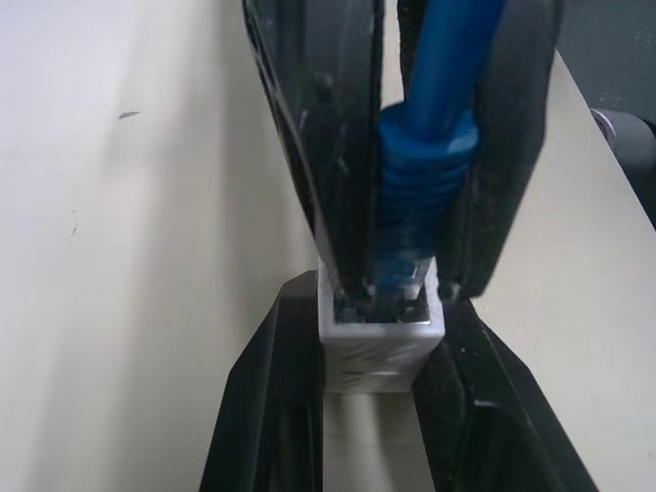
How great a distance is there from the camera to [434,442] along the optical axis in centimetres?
7.0

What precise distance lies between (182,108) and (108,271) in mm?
61

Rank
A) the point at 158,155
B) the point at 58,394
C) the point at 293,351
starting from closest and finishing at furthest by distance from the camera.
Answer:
the point at 293,351, the point at 58,394, the point at 158,155

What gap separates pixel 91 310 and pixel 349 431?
0.067m

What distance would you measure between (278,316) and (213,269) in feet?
0.130

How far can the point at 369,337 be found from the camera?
6.5cm

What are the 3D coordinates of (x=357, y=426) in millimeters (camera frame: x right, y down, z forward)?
(6, 37, 84)

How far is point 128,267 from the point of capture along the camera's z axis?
0.336ft

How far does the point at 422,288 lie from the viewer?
0.068 meters

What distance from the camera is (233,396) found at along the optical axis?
60 millimetres

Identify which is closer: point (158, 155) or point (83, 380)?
point (83, 380)

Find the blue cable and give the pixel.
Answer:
[425,155]

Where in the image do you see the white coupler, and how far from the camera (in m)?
(379, 342), 0.066 m

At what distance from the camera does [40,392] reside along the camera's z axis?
87mm

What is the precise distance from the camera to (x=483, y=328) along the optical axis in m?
0.069

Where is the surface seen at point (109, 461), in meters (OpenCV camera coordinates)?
(-0.045, 0.044, 0.082)

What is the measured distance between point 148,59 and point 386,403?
0.138 meters

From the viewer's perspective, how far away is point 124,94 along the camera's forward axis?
0.133 meters

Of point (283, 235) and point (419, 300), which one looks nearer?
point (419, 300)
